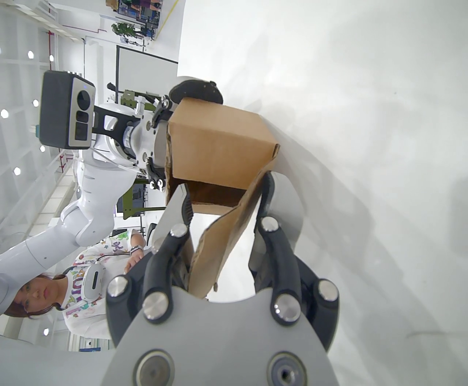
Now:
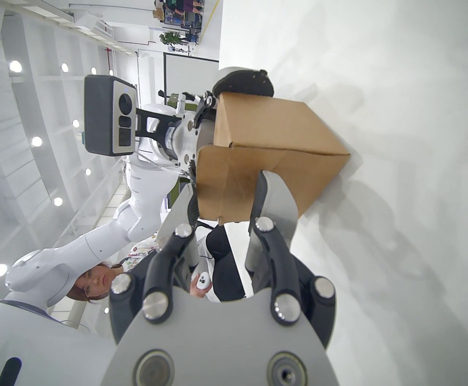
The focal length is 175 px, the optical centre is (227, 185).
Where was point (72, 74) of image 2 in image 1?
[5, 56]
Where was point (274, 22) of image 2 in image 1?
[228, 49]
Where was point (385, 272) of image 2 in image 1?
[298, 241]
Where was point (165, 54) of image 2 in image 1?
[118, 47]
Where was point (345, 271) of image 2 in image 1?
hidden
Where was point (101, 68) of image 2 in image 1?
[40, 52]
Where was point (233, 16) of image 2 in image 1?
[193, 30]
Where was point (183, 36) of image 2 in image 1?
[138, 29]
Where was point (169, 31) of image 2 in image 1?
[123, 22]
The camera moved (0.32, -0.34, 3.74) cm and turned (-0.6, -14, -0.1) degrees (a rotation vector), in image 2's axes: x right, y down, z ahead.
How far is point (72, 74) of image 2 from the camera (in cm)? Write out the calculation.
In image 1: (5, 56)
Lens distortion: too large to triangulate
Depth by eye ~ 461.7 cm
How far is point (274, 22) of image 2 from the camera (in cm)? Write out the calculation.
In image 1: (228, 49)
Lens distortion: too large to triangulate
Depth by eye ~ 19.7 cm
